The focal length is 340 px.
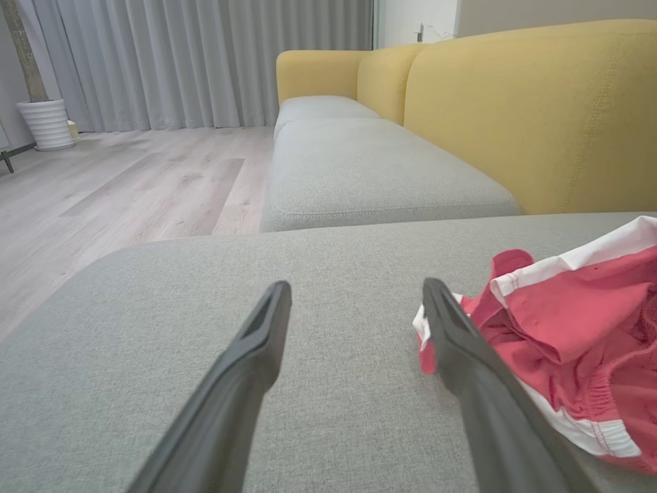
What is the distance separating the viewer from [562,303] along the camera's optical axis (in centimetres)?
23.4

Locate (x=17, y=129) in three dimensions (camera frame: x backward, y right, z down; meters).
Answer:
(-2.728, -2.431, -0.920)

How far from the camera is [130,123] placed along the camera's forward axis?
3597 mm

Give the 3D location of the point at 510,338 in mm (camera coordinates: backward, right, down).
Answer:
(-224, 129, 65)

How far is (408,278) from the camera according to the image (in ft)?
1.156

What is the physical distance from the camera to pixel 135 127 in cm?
360.8

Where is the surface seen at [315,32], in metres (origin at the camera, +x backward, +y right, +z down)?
(-3.383, -0.125, -2.117)

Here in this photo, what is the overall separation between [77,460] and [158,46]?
13.022 ft

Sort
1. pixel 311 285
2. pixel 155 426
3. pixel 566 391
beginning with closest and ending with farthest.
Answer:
1. pixel 566 391
2. pixel 155 426
3. pixel 311 285

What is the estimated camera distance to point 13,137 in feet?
8.808

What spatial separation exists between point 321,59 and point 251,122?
1.293 metres

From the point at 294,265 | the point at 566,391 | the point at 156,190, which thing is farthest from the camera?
the point at 156,190

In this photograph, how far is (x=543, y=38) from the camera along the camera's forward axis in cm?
71.5

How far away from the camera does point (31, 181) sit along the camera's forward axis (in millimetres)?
2093

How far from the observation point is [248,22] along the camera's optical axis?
3.295 metres

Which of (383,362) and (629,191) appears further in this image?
(629,191)

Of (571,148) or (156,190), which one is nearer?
(571,148)

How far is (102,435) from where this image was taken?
0.225 m

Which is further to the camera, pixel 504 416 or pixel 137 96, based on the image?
pixel 137 96

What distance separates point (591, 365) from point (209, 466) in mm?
261

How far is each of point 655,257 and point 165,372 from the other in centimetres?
38.8

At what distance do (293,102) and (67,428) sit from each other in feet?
8.056

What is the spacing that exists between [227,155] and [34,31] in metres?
2.199
